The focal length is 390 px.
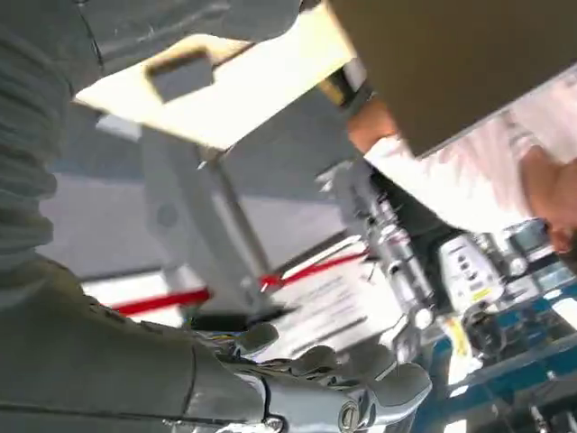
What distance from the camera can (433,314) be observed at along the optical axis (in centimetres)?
196.3

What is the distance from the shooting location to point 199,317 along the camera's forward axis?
137.5cm

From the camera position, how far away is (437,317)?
1.977 meters

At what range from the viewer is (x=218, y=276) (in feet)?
4.535

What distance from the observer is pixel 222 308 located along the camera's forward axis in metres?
1.392

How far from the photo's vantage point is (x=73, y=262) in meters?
2.840
